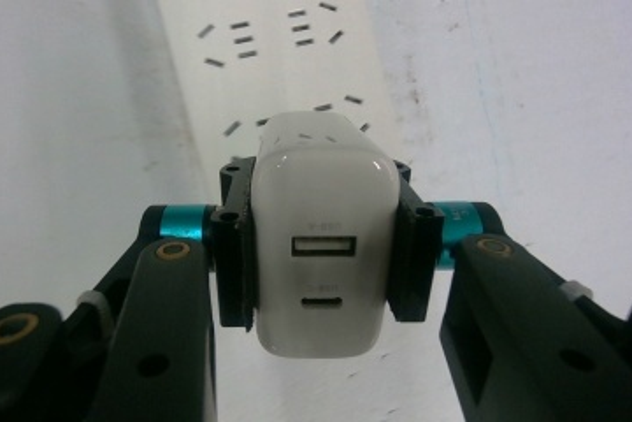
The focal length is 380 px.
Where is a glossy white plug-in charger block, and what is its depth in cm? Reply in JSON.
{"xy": [325, 180], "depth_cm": 8.3}
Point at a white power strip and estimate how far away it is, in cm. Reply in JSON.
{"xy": [271, 57], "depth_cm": 16.0}
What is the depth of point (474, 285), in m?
0.068
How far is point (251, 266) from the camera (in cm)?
9.1
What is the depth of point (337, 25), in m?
0.164
